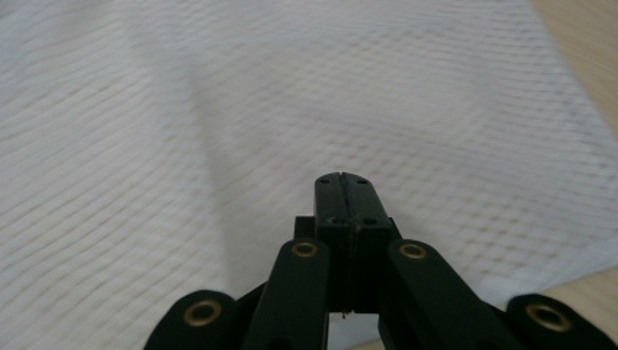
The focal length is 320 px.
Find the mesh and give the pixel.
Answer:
(219,110)

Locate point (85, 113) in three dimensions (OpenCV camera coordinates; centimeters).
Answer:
(-12.3, -3.4, 17.3)

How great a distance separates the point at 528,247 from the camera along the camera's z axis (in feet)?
0.52

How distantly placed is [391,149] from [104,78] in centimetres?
17.0

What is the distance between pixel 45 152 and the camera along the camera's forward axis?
0.533 ft

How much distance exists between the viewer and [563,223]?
162mm

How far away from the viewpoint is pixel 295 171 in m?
0.17

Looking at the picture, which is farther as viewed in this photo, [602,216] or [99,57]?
[99,57]

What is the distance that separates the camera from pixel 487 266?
0.15 m

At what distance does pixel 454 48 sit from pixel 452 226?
0.398 feet

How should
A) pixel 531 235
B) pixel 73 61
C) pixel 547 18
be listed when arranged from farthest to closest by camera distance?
pixel 547 18 → pixel 73 61 → pixel 531 235

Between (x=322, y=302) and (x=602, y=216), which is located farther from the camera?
(x=602, y=216)

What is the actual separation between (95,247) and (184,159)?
5.7 cm

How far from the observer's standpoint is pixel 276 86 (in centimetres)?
18.9

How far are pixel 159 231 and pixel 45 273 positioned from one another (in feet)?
0.16

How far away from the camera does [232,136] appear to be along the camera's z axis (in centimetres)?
17.2

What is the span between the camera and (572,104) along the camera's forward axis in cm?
19.1

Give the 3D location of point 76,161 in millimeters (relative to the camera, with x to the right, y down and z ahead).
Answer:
(-119, -7, 162)
